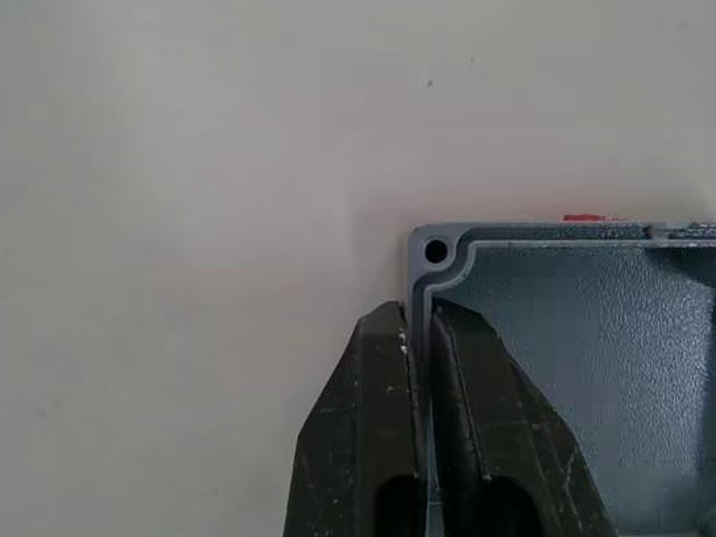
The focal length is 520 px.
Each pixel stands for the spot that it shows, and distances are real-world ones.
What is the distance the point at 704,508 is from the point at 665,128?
75 mm

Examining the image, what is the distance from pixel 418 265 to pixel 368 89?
36mm

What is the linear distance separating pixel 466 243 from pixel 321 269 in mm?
30

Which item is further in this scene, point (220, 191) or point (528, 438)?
point (220, 191)

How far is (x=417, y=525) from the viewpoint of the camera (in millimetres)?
61

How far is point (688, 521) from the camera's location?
0.330 feet

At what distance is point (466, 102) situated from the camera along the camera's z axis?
0.099 m

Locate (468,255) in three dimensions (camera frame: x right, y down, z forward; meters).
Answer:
(0.018, -0.002, 0.084)

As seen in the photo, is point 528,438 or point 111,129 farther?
point 111,129

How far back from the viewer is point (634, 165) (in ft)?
0.327

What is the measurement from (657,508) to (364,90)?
0.100m

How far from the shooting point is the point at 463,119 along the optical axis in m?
0.099

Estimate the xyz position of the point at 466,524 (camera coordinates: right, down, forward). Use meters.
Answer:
(0.014, 0.032, 0.065)

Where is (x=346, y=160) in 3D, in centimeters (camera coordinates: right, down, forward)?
(-0.2, -2.1, 10.0)

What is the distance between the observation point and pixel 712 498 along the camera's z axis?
100mm

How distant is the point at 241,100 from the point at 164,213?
26mm

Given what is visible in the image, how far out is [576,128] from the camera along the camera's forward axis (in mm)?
99

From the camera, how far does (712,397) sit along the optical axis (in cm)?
9.9

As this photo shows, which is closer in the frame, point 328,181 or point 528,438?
point 528,438

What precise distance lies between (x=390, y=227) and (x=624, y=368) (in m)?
0.053

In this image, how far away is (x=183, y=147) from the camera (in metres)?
0.099
